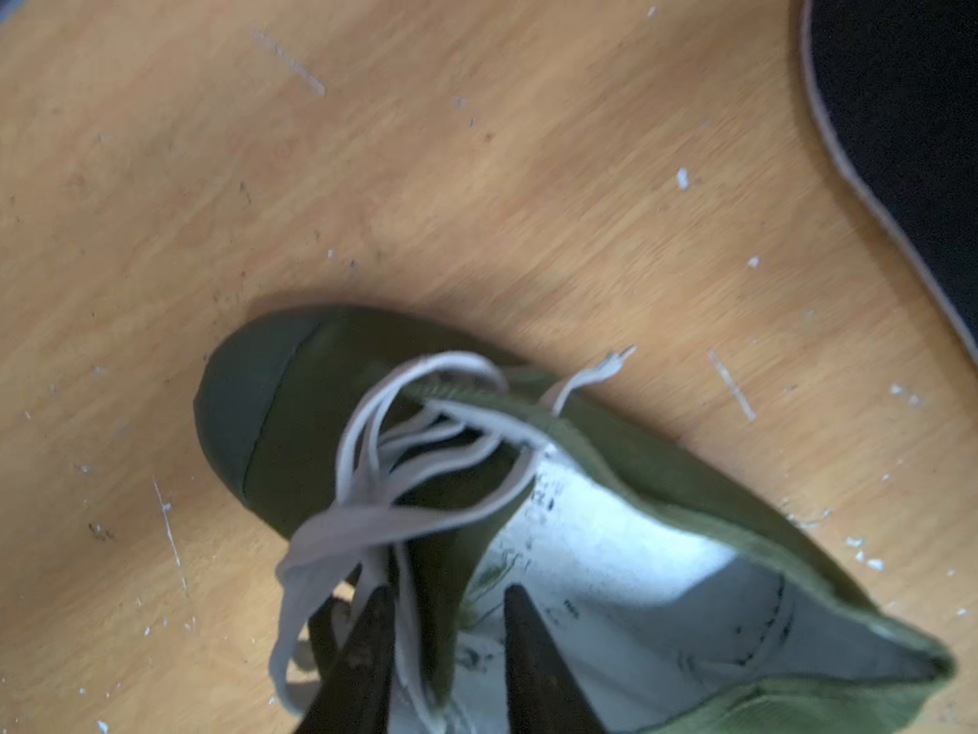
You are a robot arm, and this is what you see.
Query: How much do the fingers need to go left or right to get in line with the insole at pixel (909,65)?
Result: Right 0.186 m
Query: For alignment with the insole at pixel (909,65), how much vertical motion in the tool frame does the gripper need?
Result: Up 0.116 m
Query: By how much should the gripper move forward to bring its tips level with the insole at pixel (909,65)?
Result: 0.133 m
